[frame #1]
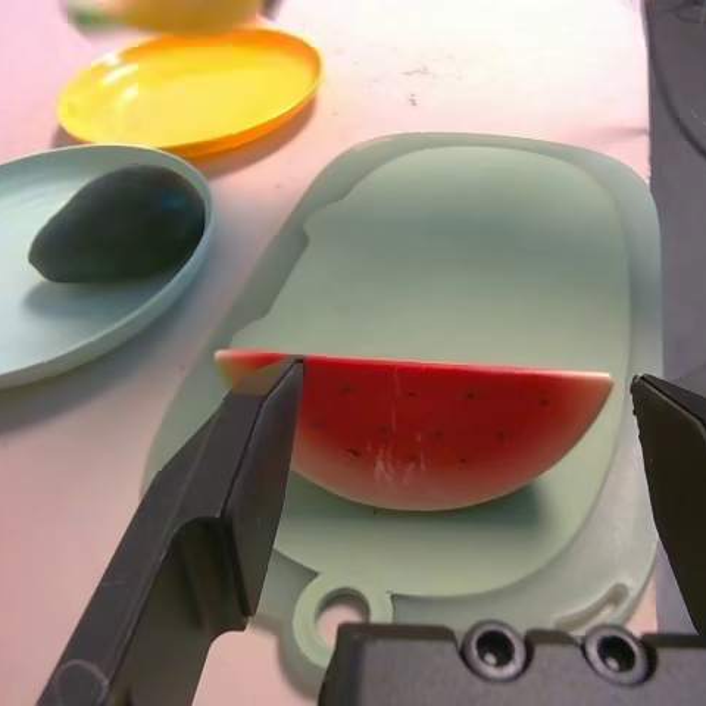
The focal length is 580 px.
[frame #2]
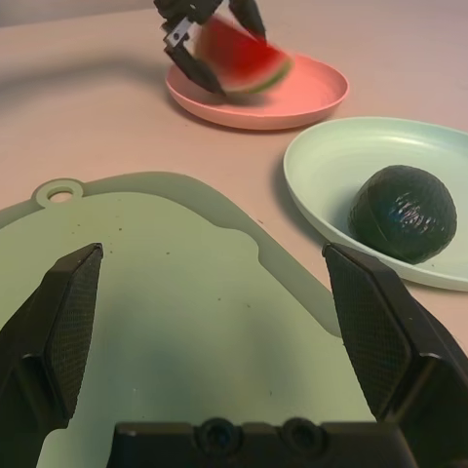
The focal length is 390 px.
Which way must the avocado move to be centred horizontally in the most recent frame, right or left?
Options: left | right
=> left
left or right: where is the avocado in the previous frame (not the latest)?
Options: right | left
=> left
